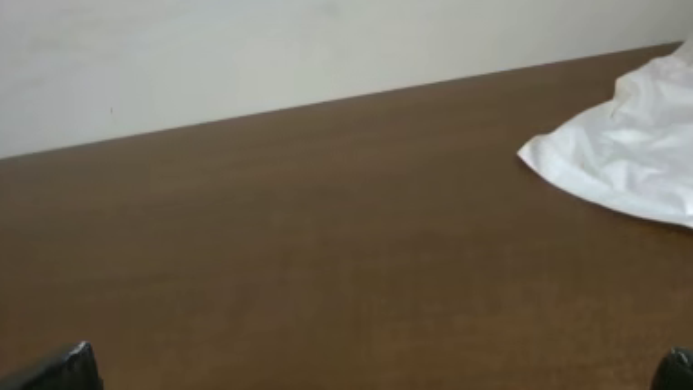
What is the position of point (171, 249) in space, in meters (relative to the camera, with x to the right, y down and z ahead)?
(-0.134, 0.041, 0.463)

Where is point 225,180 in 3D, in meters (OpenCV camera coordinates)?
(-0.108, -0.014, 0.536)

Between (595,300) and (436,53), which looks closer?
(595,300)

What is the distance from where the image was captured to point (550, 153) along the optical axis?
43.9 cm

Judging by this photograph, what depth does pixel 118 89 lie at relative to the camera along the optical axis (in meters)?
0.65

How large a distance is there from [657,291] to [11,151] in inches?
27.17

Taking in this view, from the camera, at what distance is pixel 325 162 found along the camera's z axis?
1.718ft

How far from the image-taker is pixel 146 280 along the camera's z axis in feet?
1.43

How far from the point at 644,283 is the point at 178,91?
1.653 ft

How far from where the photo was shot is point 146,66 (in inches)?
24.95

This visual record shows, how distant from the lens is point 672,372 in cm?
8.8

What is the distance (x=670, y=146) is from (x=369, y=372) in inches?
11.10

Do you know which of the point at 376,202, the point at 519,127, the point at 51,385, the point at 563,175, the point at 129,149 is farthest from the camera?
the point at 129,149

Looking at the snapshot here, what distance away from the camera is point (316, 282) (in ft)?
1.28

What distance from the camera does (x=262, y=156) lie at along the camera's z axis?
0.56 metres

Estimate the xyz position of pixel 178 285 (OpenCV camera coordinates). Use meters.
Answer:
(-0.116, 0.063, 0.420)

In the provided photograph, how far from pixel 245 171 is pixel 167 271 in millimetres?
136

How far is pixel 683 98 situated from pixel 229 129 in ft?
1.43

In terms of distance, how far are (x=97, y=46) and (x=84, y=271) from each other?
10.91 inches

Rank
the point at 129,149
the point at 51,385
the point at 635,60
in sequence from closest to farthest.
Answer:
1. the point at 51,385
2. the point at 635,60
3. the point at 129,149

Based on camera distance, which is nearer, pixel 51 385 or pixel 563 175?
pixel 51 385

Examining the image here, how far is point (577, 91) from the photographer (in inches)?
20.89

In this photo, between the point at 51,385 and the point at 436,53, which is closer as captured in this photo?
the point at 51,385
